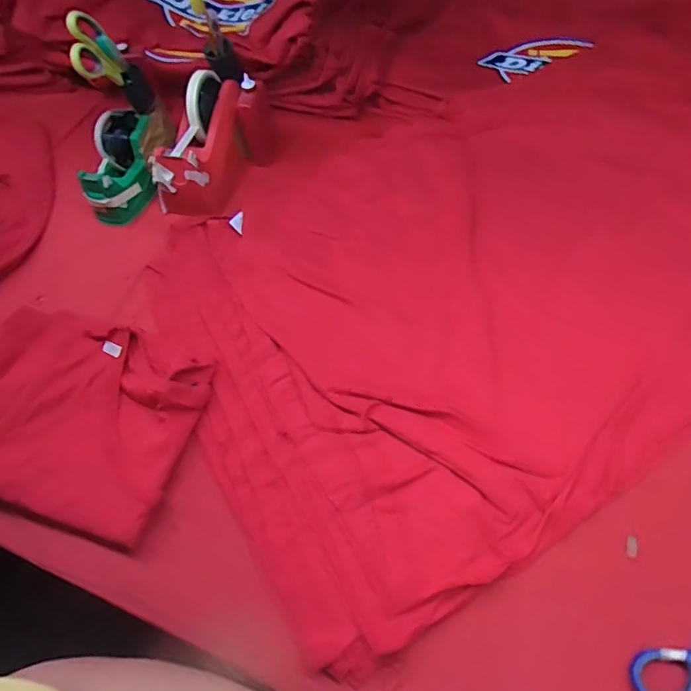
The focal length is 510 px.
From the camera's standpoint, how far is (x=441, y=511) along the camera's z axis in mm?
452

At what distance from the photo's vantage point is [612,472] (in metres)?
0.461

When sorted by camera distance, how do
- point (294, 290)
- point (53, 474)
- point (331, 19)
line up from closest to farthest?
1. point (53, 474)
2. point (294, 290)
3. point (331, 19)

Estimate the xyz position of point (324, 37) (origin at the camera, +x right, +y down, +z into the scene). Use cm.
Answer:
(-2.8, -41.0, 67.8)

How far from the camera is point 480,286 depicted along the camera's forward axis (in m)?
0.578

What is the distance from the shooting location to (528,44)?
30.93 inches

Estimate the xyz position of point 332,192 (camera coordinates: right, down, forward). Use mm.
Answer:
(-17, -201, 669)

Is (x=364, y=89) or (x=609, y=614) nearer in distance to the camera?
(x=609, y=614)

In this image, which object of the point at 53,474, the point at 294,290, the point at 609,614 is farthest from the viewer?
the point at 294,290

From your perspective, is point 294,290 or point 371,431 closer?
point 371,431

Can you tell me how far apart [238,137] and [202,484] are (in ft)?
1.526

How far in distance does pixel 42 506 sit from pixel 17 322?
0.690 feet

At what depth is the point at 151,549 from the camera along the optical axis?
0.471m

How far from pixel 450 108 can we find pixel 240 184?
31.4 centimetres

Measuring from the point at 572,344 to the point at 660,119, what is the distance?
1.093ft

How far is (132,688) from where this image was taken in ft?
0.955

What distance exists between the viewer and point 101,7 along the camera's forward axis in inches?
29.73

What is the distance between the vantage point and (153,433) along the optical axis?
510 millimetres

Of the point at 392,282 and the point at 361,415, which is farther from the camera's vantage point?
the point at 392,282

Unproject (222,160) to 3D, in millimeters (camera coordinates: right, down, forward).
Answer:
(-166, -249, 686)

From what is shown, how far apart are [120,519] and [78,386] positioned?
0.155 meters

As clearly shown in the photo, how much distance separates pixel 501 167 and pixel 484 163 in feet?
0.076

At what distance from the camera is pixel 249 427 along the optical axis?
52.3 centimetres
